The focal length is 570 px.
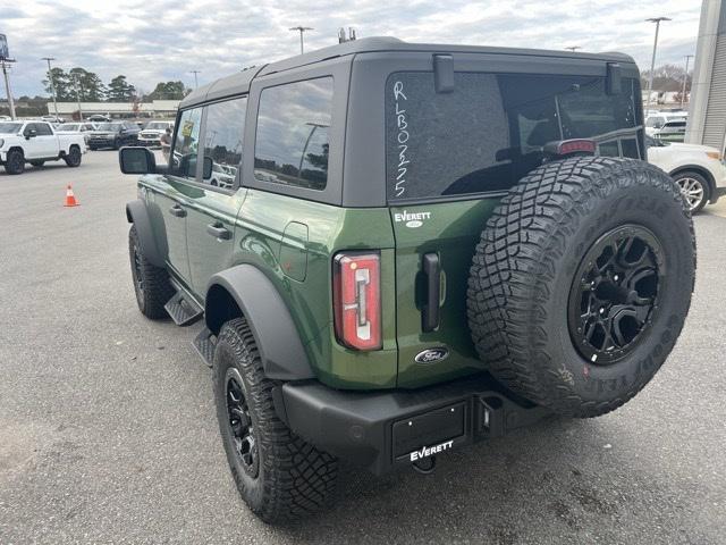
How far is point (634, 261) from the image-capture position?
219cm

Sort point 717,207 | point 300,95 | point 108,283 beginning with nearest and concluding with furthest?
point 300,95 < point 108,283 < point 717,207

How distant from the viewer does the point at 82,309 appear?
18.1 ft

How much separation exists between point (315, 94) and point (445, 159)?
1.92 ft

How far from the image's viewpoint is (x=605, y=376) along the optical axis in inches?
85.1

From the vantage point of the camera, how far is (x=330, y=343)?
2059 millimetres

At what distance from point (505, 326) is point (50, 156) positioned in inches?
885

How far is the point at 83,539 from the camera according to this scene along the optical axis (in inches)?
96.0

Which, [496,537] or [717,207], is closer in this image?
[496,537]

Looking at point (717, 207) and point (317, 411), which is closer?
point (317, 411)

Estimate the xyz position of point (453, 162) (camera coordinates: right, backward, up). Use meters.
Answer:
(0.35, -2.20, 0.42)

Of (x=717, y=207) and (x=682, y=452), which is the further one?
(x=717, y=207)

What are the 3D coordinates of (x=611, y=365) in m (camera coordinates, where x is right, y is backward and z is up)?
(0.97, -2.21, -0.36)

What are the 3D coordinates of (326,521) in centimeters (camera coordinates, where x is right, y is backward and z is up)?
(-17, -254, -112)

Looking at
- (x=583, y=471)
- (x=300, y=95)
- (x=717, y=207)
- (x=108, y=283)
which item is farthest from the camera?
(x=717, y=207)

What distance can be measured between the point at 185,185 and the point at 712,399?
3.59 meters

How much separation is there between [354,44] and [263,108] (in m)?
0.77

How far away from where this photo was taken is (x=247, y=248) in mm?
2572

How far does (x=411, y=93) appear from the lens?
6.87ft

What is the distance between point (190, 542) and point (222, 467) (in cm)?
55

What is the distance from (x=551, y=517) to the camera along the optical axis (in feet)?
8.27

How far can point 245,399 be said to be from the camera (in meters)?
2.47

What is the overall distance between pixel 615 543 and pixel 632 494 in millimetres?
379
